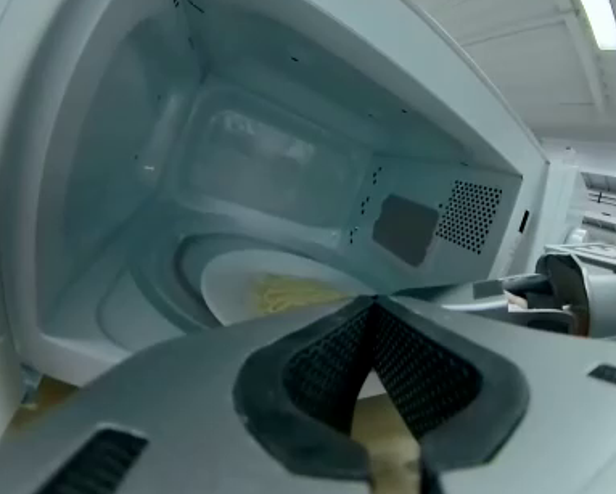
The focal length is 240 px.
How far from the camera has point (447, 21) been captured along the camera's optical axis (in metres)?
1.52

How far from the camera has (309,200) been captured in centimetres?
39.7

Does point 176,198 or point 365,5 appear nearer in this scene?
point 365,5

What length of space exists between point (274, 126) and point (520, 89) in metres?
3.58

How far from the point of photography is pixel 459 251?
213 millimetres

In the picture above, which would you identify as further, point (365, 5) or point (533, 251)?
point (533, 251)

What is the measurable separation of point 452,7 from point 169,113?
2.78 meters

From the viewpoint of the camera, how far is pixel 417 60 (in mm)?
88

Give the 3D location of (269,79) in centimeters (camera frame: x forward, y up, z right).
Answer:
(23.8, 18.4, -5.3)

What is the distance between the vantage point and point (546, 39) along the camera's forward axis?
98.3 centimetres

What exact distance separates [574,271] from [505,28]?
2865mm

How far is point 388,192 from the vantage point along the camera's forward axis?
0.33 m

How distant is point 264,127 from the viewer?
1.075ft

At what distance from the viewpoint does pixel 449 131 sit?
0.14m

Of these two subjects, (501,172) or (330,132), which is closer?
(501,172)

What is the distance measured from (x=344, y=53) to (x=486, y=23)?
284.1 centimetres

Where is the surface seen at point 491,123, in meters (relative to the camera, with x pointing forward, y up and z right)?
(0.117, 0.079, 0.121)

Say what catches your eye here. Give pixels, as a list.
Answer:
- plate (271, 293)
